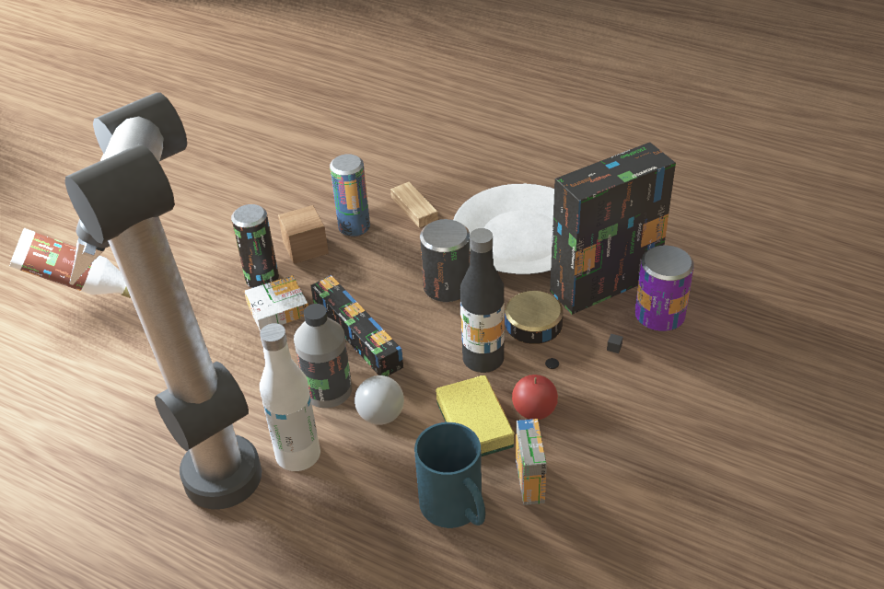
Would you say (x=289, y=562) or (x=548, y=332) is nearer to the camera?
(x=289, y=562)

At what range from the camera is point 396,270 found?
5.524ft

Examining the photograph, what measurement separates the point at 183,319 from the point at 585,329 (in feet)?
2.050

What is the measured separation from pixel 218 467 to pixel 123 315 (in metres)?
0.407

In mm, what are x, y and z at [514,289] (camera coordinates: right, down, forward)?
(112, -8, 1641)

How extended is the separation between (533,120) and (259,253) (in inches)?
24.86

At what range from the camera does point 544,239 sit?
5.634ft

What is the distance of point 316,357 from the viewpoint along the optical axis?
1410 millimetres

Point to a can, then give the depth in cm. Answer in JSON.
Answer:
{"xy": [255, 245], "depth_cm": 159.6}

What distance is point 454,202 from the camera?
1802 mm

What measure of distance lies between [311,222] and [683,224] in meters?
0.604

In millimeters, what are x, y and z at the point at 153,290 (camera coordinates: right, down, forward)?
(-316, -5, 1166)

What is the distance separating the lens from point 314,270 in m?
1.691

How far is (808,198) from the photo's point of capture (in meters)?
1.775

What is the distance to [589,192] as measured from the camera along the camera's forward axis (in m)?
1.457

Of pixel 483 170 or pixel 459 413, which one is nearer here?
pixel 459 413

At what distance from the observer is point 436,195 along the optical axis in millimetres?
1818

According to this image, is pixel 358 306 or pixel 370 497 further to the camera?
pixel 358 306
